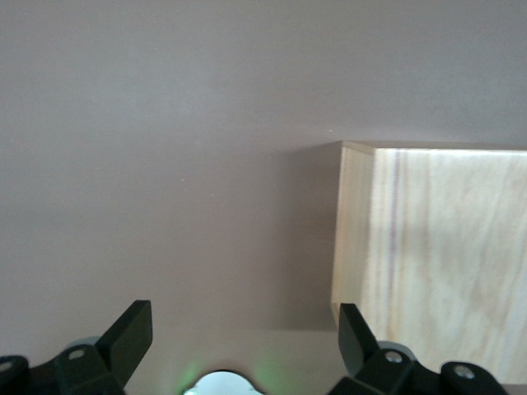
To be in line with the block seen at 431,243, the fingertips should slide 23.0cm to the right.
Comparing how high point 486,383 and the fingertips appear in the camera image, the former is lower.
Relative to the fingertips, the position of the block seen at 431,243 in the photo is higher.
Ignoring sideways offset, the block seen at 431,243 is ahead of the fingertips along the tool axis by 25.8cm.
